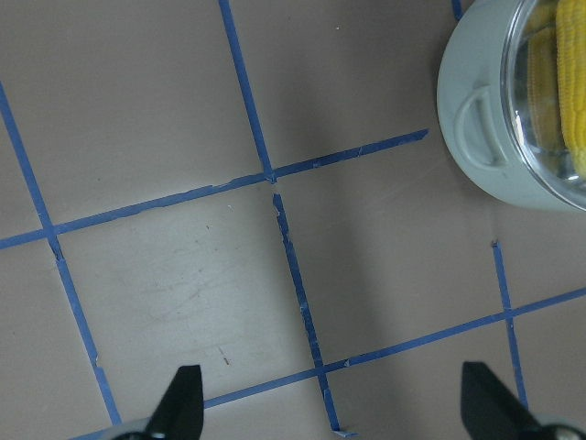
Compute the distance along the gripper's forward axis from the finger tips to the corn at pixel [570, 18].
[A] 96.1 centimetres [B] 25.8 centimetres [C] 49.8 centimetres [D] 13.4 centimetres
[B]
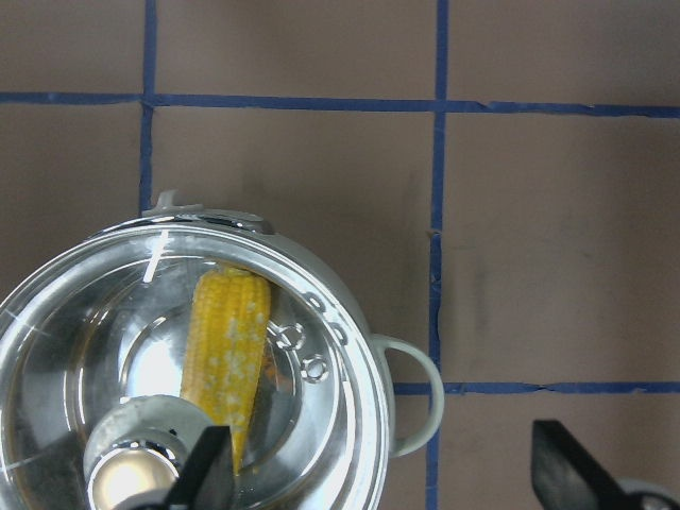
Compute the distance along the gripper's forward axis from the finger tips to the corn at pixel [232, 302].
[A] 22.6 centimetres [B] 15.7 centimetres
[B]
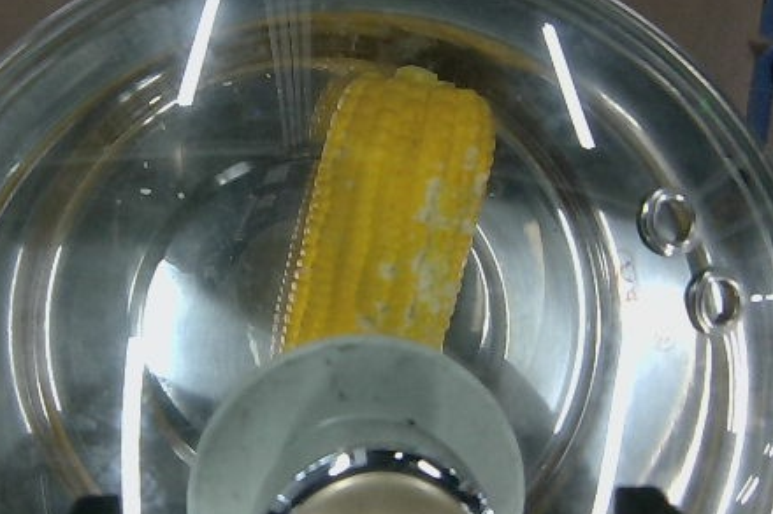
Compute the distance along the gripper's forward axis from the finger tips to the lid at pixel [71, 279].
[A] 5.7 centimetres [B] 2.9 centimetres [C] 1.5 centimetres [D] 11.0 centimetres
[D]
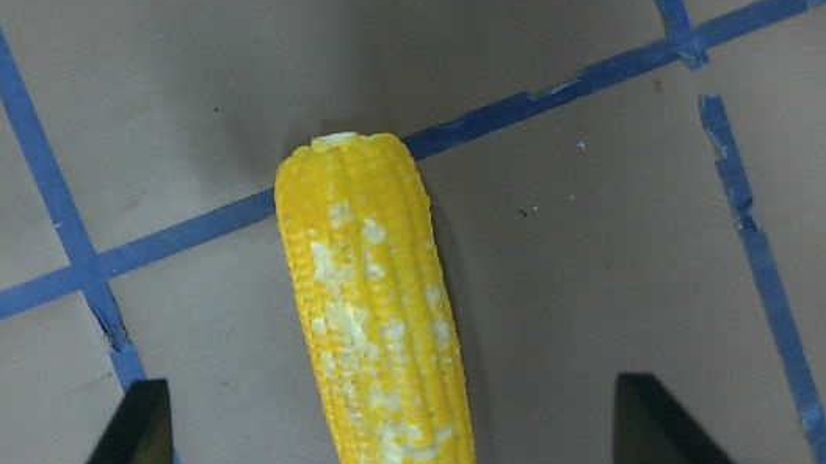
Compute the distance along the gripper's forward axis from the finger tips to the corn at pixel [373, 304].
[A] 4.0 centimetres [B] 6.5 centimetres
[B]
